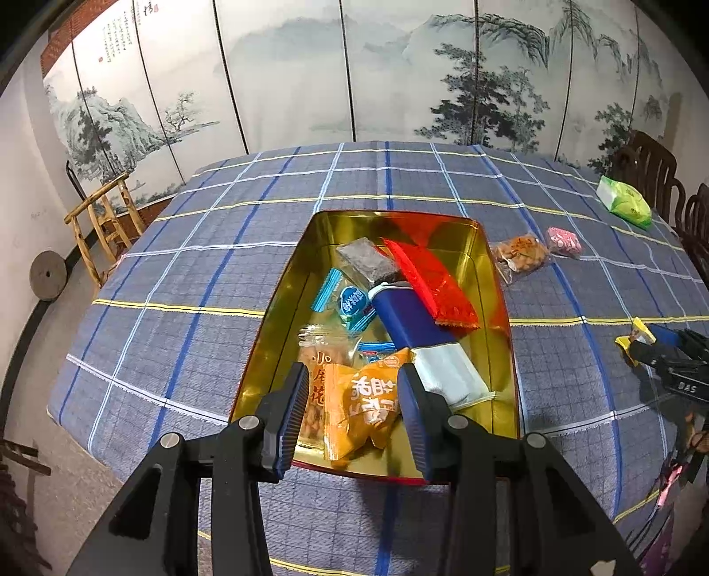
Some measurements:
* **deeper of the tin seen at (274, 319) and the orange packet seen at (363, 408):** tin
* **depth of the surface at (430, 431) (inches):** 3
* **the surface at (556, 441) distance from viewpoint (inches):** 6
